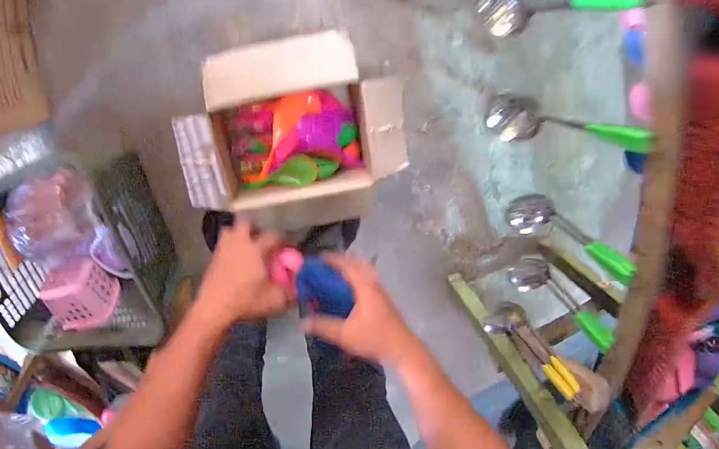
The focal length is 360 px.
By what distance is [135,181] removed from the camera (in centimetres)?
66.6

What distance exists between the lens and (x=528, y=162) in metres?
0.940

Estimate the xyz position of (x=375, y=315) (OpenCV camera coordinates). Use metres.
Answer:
(0.018, 0.099, 0.379)

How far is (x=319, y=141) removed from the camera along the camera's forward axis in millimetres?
735

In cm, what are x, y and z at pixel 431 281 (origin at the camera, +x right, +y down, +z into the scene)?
(21.7, 17.5, 105.6)

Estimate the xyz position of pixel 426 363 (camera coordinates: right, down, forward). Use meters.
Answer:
(0.072, 0.148, 0.356)

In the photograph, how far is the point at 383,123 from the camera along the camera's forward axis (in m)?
0.715

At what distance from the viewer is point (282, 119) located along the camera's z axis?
0.706m

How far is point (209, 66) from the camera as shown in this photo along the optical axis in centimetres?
59.1

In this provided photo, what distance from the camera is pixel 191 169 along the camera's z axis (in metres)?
0.678

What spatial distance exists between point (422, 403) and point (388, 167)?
514 mm

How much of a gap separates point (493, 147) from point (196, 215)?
771 millimetres

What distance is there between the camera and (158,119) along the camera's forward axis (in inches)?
26.83

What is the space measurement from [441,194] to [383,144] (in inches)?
11.88

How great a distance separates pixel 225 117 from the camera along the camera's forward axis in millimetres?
717

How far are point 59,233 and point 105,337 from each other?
0.929ft
